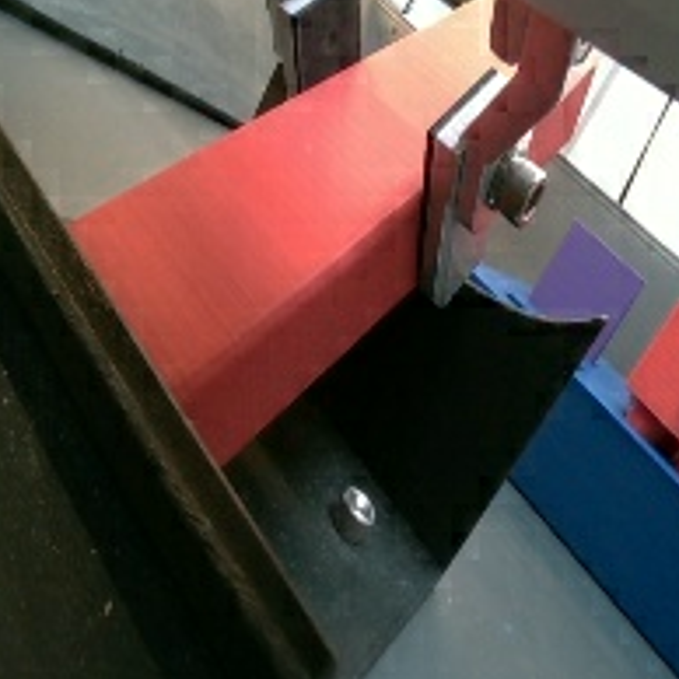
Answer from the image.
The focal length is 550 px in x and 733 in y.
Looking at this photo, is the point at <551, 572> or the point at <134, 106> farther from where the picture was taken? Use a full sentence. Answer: Between the point at <134, 106> and the point at <551, 572>, the one that lies farther from the camera is the point at <134, 106>.
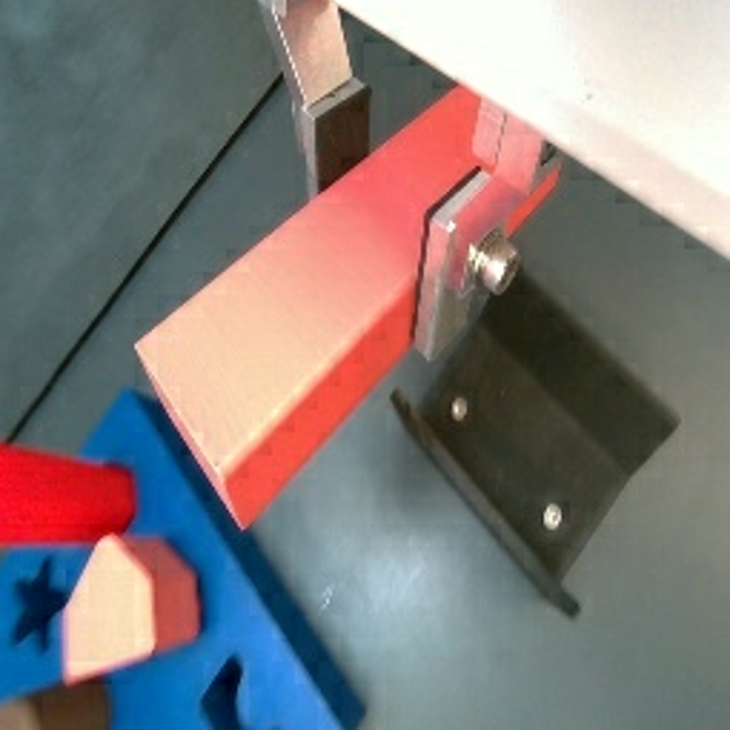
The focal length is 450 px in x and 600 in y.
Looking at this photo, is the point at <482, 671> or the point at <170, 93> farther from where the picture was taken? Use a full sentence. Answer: Between the point at <170, 93> and the point at <482, 671>, the one that lies farther from the camera is the point at <170, 93>.
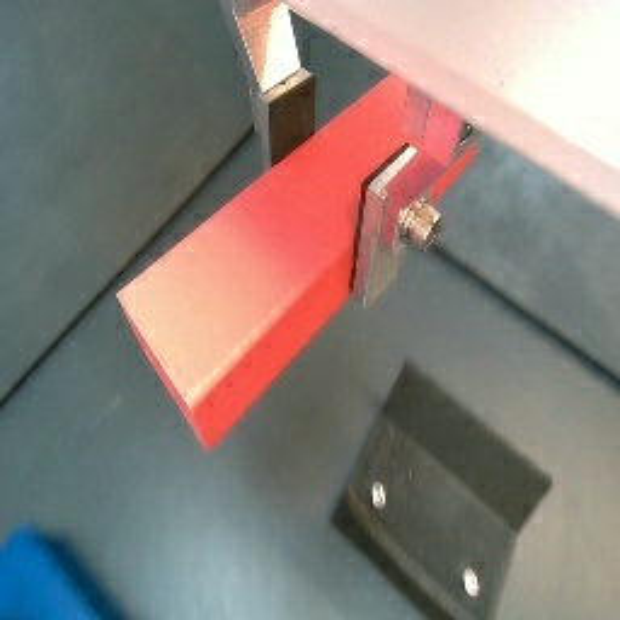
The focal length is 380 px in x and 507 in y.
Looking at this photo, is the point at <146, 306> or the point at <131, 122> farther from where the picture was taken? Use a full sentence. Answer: Between the point at <131, 122> and the point at <146, 306>, the one that lies farther from the camera is the point at <131, 122>.
